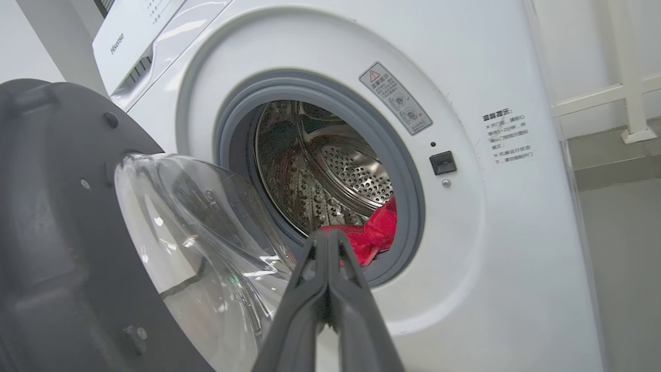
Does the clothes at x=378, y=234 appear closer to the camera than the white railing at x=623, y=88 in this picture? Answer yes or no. yes
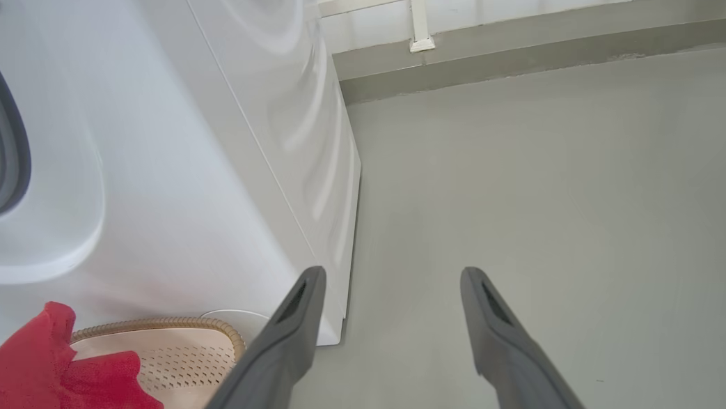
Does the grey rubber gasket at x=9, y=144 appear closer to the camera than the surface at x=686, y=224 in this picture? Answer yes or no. yes
